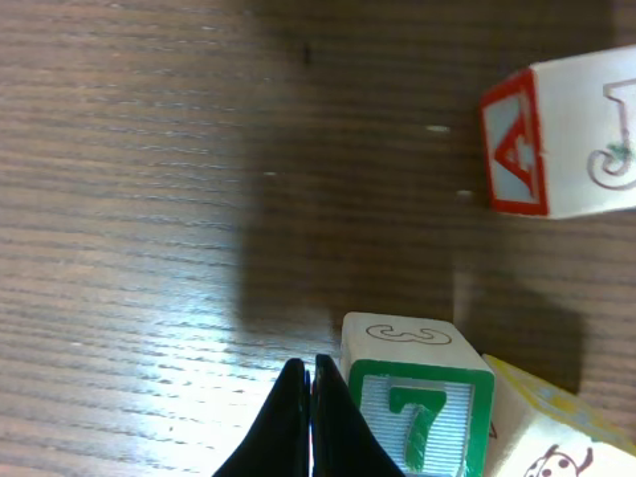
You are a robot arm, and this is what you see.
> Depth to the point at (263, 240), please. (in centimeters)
11.6 cm or so.
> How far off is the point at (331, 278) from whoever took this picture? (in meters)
0.117 m from the camera.
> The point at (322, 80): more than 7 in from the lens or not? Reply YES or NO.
NO
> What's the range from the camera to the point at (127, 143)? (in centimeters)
Depth: 11.3 cm.
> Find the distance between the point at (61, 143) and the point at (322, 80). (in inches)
About 2.8 in.
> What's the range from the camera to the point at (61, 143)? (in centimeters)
It's roughly 11.3 cm from the lens.
